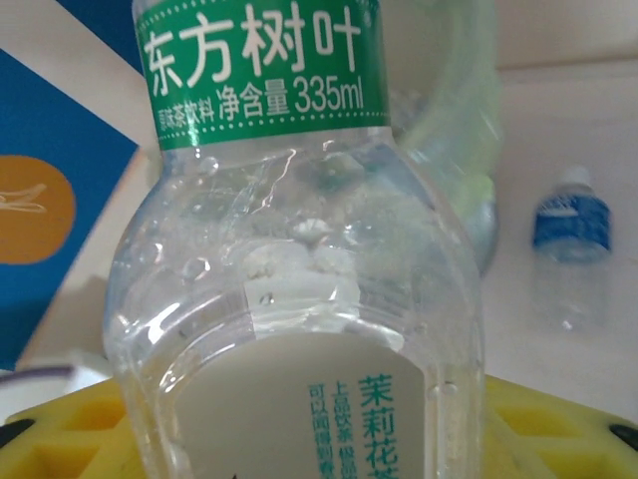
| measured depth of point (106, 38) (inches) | 24.5 |
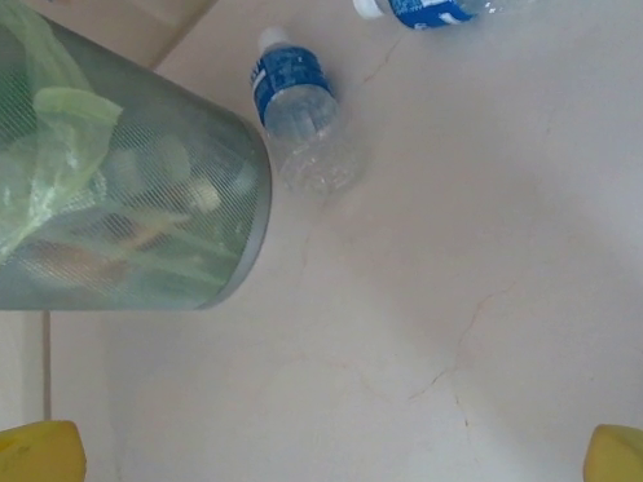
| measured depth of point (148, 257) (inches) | 16.1 |
